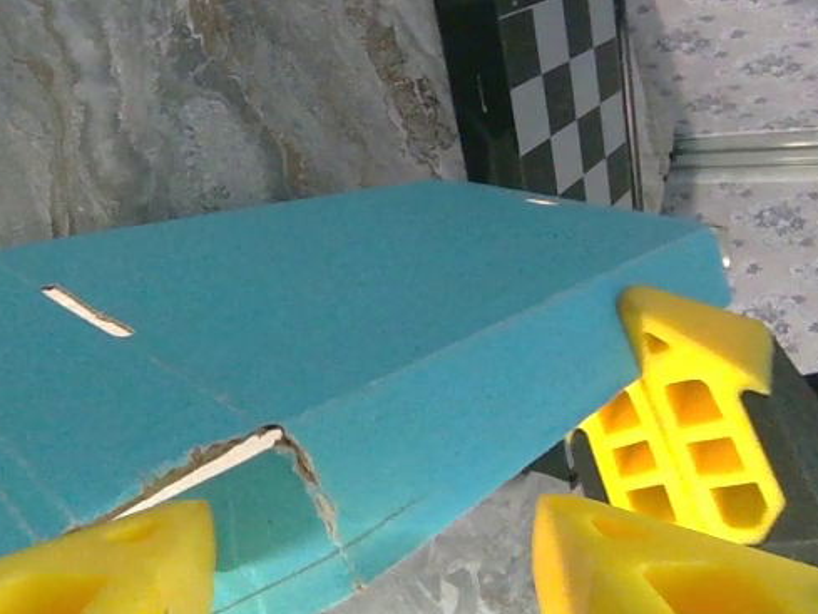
Input: If the image were rotated 180 degrees, which side would the checkerboard at (542, 79) be on, right or left?
Output: left
Input: If you were aiming the camera, would you swing it left or right to put the checkerboard at (542, 79) dead centre?
Output: right
